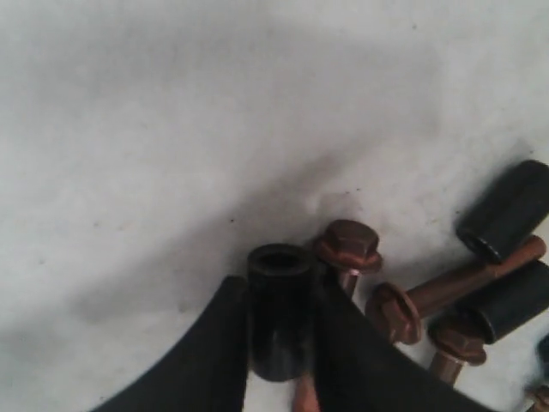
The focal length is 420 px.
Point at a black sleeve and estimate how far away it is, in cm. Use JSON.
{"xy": [280, 330], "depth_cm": 10.6}
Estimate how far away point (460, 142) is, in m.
0.147
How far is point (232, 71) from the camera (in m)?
0.112
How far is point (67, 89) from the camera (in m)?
0.100
